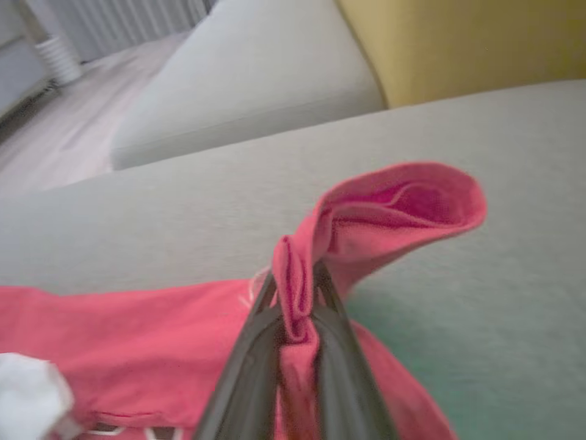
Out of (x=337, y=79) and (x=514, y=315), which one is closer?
(x=514, y=315)

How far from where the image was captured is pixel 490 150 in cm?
27.0

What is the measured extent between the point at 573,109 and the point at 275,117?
40.8 cm

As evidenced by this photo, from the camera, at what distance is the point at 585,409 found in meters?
0.13

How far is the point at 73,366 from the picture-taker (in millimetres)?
179

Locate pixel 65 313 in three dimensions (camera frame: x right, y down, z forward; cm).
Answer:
(-16.5, 6.8, 20.9)

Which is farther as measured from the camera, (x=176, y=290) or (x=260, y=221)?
(x=260, y=221)

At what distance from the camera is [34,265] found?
0.31m

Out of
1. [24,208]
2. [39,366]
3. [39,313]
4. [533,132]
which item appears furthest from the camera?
[24,208]

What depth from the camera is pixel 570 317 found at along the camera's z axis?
0.16m

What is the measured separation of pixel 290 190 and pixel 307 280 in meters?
0.21

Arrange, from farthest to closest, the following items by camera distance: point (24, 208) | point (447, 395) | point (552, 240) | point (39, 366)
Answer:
point (24, 208) → point (552, 240) → point (39, 366) → point (447, 395)

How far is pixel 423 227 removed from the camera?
0.11 m

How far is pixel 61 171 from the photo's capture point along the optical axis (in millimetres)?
1468

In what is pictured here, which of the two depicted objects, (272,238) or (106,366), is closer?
(106,366)

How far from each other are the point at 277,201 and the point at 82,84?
10.929 feet

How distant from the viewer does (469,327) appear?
0.17 metres

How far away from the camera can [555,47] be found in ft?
1.35

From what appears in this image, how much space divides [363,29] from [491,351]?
2.353ft

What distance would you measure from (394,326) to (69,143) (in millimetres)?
2093

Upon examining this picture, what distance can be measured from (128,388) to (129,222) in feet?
0.63

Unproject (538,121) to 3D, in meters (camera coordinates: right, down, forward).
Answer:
(0.235, -0.095, 0.289)

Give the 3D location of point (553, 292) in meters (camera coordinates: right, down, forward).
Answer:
(0.153, 0.042, 0.169)
